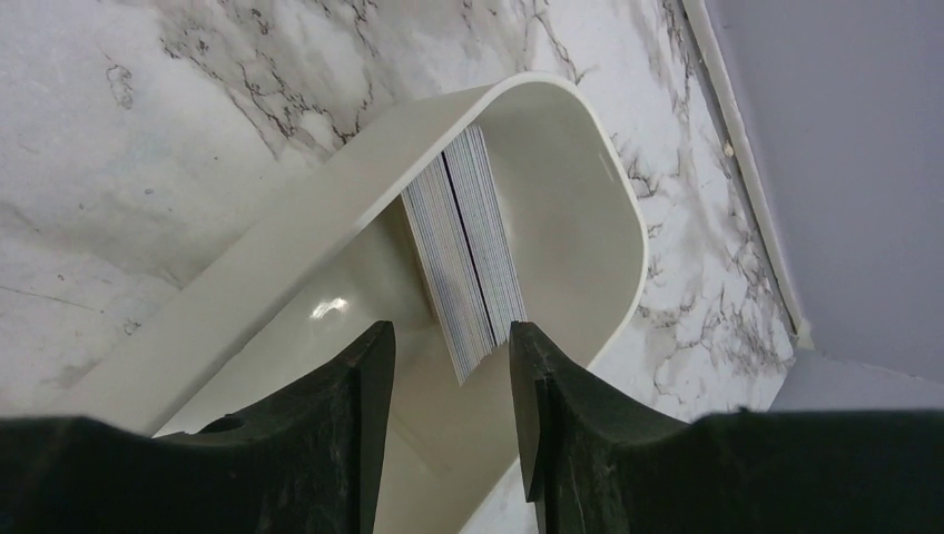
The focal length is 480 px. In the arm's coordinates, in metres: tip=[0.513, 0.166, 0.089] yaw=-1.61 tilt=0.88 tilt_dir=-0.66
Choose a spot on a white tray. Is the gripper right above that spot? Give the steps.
White tray: pixel (335, 211)
Where the gripper would land: (366, 288)
Gap right in the image ≈ -0.031 m
Gap up in the image ≈ 0.037 m
Image right, in the arm's axes = (cos(yaw), sin(yaw)) = (cos(-1.61), sin(-1.61)) = (-0.039, -0.999)
Image up, in the arm's axes = (-sin(yaw), cos(yaw)) = (0.999, -0.039)
Move = gap right · image right + gap up · image up = -0.031 · (-0.039, -0.999) + 0.037 · (0.999, -0.039) = (0.038, 0.030) m
Target = tip + move = (0.513, 0.166) + (0.038, 0.030) = (0.551, 0.196) m
Length of the move = √(0.038² + 0.030²) = 0.048 m
Lined up (within 0.02 m)? 0.048 ≥ 0.02, so no
